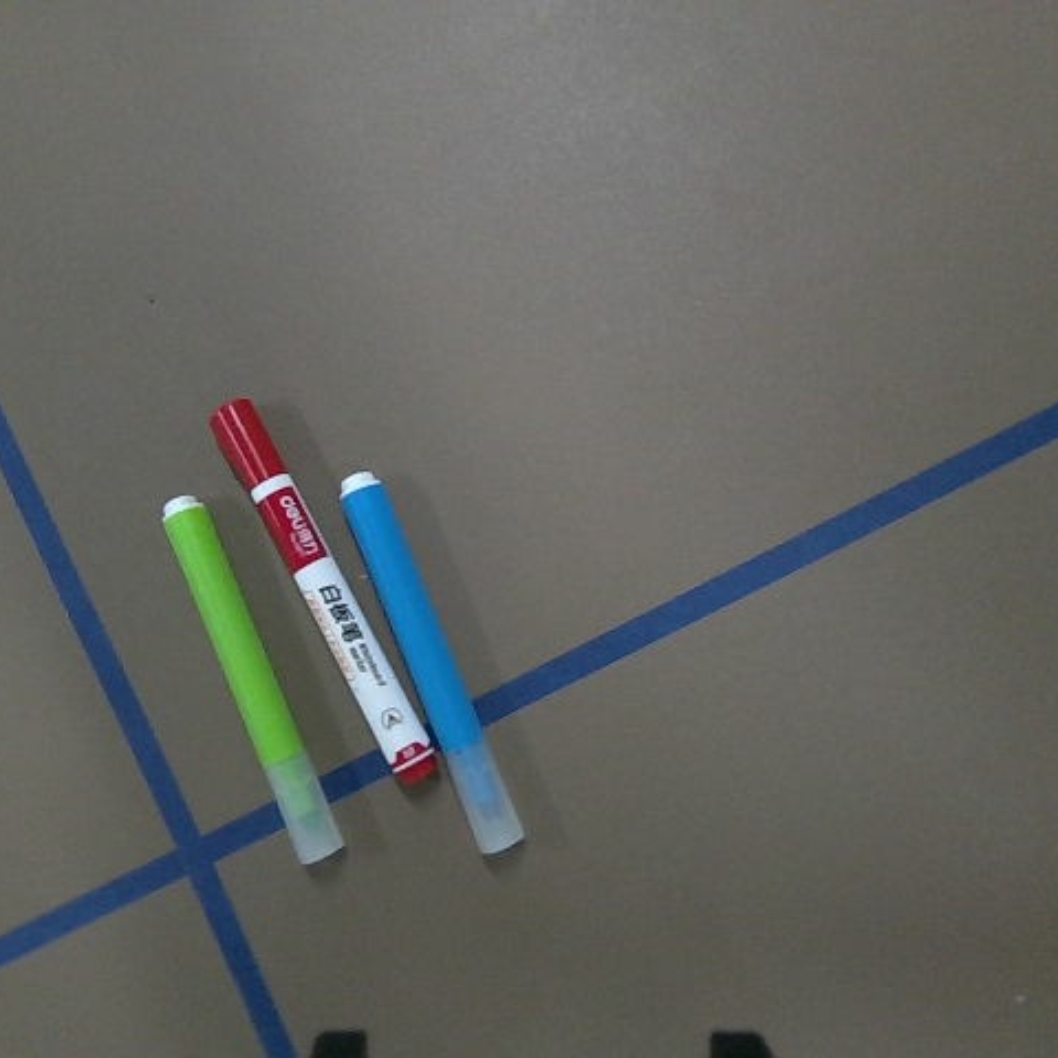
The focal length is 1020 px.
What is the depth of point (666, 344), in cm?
35.2
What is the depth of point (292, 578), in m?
0.354
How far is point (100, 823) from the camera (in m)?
0.353
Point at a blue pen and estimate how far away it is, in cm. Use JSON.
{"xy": [366, 501], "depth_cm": 34.0}
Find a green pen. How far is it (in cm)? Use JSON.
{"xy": [190, 527], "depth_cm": 34.5}
